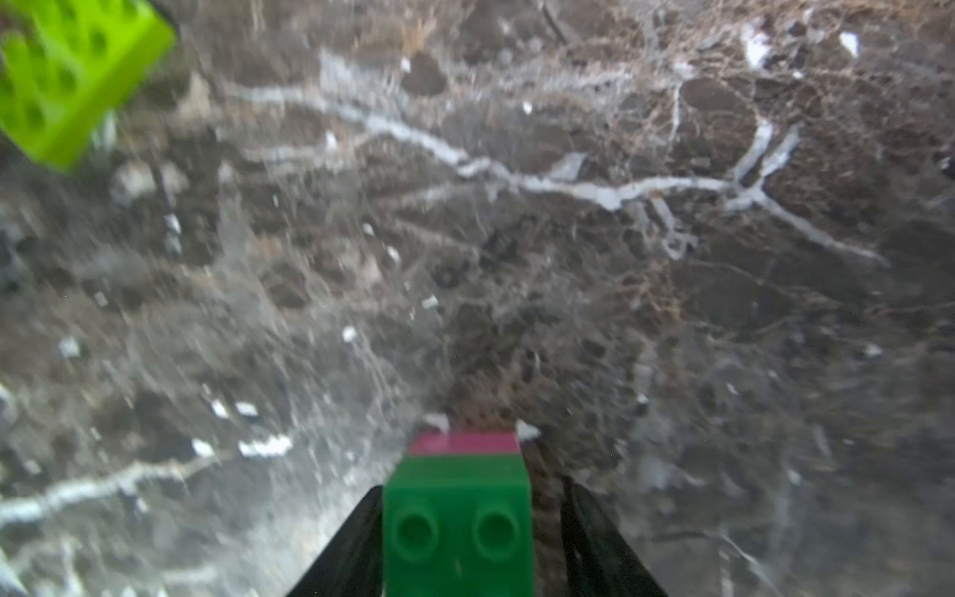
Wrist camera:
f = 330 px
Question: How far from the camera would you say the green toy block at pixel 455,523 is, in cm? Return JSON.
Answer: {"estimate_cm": 6.8}

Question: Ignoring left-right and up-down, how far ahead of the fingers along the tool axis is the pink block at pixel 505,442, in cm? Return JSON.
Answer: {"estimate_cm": 1.1}

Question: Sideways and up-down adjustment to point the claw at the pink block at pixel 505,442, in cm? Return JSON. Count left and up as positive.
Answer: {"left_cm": -0.9, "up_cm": 0.9}

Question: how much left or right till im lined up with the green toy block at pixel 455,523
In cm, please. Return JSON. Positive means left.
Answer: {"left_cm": 0.4}

